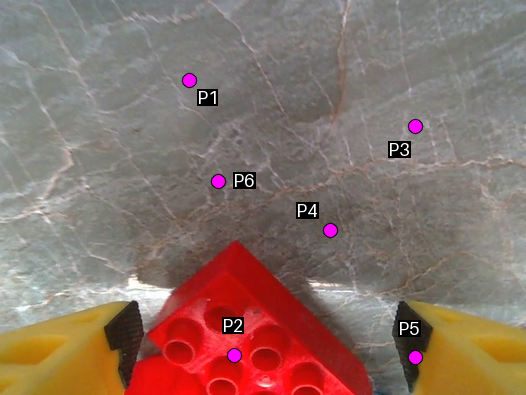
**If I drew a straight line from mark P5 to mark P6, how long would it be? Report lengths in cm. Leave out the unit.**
7.0

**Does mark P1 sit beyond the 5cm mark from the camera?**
yes

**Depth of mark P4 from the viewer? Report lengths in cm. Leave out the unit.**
9.6

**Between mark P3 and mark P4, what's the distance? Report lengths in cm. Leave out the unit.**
3.7

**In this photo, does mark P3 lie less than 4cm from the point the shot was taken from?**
no

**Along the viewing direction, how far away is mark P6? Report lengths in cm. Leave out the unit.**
9.3

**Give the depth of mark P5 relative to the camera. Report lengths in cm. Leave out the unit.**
8.2

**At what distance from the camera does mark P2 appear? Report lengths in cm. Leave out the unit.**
8.7

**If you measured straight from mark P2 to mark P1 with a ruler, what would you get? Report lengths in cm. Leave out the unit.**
7.5

